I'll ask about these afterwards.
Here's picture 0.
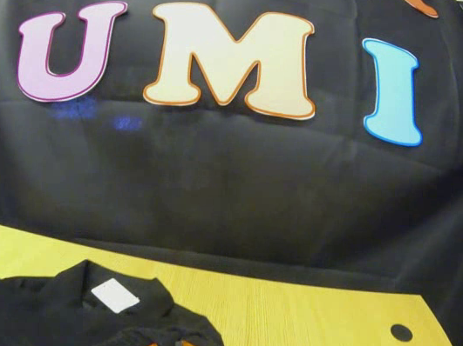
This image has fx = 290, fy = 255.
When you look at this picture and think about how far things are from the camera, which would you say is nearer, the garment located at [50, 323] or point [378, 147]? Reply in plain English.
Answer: Weighing the garment located at [50, 323] against point [378, 147] for camera distance, the nearer is the garment located at [50, 323].
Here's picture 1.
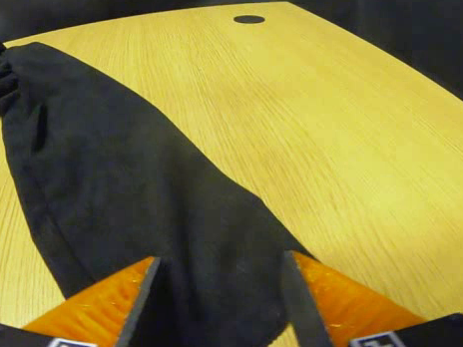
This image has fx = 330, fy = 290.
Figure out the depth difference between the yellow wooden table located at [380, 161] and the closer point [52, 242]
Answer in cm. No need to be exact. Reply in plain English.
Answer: The offset in depth of the yellow wooden table located at [380, 161] relative to point [52, 242] is 5 cm.
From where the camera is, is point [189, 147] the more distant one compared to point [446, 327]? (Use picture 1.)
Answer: yes
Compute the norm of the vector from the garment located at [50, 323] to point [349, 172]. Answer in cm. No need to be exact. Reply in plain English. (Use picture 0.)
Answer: Measured point to point, the garment located at [50, 323] and point [349, 172] are 63 cm apart.
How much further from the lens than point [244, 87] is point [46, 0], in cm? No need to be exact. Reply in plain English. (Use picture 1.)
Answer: Taking point [244, 87] as the reference, point [46, 0] is farther away by 29 cm.
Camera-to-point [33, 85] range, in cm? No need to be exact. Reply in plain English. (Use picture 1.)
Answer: Point [33, 85] lies at roughly 28 cm from the camera.
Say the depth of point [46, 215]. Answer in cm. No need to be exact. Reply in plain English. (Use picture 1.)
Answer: The camera sees point [46, 215] at a depth of 17 cm.
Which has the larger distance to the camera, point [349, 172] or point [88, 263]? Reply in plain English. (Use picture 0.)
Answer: Depth comparison of point [349, 172] and point [88, 263]: the farther is point [349, 172].
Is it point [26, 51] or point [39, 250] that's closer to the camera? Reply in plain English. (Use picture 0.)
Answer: From the camera's viewpoint, the closer of point [26, 51] and point [39, 250] is point [39, 250].
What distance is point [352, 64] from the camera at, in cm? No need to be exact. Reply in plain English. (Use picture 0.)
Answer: By my estimate, point [352, 64] is 58 cm from the camera.
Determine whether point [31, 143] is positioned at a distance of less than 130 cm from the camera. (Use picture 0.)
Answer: yes
